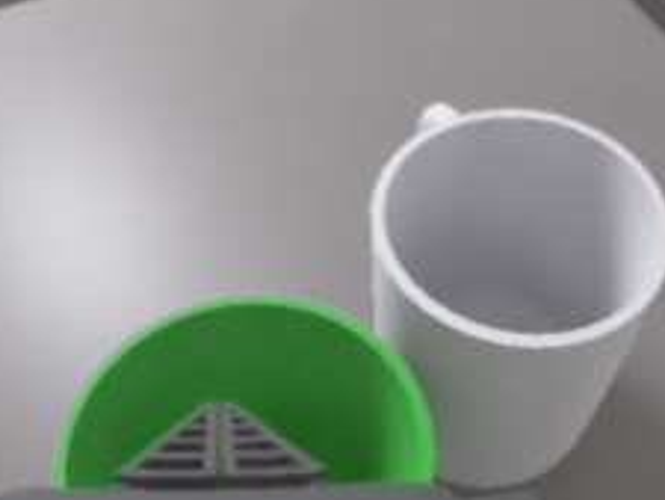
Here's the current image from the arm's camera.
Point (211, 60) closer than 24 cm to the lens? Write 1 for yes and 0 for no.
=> 0
